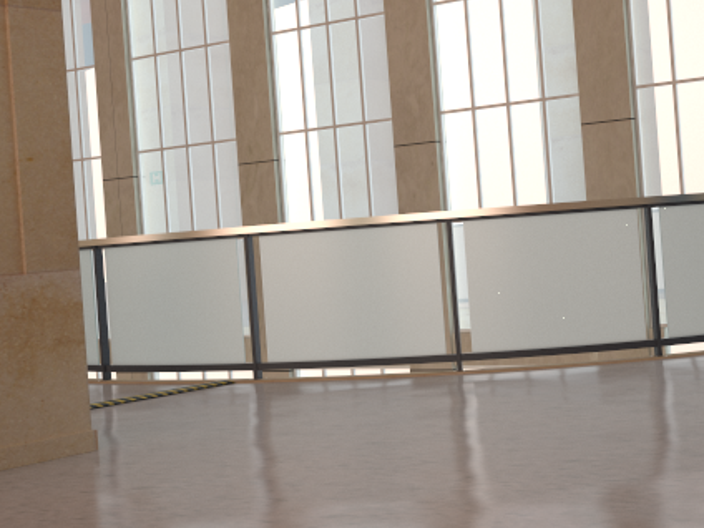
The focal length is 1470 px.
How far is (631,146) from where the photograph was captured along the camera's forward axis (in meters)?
20.4

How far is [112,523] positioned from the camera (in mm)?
8535

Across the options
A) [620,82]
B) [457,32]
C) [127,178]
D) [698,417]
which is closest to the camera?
[698,417]

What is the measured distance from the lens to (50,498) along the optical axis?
31.5ft

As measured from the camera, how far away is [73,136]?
2753cm

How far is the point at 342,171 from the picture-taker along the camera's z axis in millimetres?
23719

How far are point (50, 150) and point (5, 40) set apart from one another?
0.91 m

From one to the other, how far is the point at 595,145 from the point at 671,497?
13174mm

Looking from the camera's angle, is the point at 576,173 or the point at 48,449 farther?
the point at 576,173

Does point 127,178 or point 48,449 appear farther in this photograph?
point 127,178

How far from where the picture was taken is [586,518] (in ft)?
25.0

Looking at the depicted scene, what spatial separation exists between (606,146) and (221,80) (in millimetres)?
7560

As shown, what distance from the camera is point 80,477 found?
34.3ft

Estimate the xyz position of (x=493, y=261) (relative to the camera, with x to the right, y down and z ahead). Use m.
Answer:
(1.54, -0.03, 15.90)

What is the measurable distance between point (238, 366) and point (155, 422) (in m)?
3.47

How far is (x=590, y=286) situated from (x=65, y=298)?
6.40 metres

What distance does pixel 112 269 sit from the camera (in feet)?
59.3

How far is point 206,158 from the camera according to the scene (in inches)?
1004

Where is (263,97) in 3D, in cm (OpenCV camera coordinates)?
(-148, -278, 2447)

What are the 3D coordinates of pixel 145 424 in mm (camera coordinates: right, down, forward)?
(-1868, 1448, 13410)

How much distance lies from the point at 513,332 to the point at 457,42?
756cm

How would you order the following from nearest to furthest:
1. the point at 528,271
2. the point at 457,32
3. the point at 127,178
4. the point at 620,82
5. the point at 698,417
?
the point at 698,417 → the point at 528,271 → the point at 620,82 → the point at 457,32 → the point at 127,178

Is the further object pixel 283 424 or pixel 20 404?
pixel 283 424
